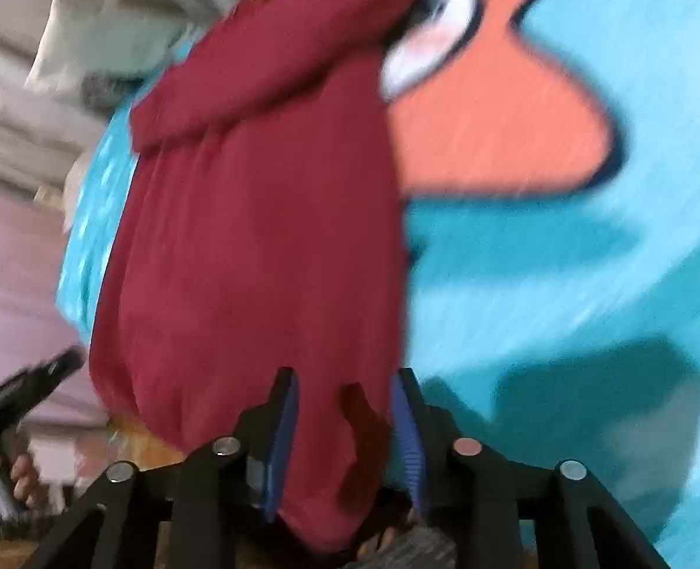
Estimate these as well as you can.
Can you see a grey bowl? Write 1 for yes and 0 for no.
0
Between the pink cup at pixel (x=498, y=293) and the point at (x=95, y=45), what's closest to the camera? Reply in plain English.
I can't see the pink cup here.
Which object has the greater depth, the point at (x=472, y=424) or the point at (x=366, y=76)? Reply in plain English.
The point at (x=366, y=76), by depth.
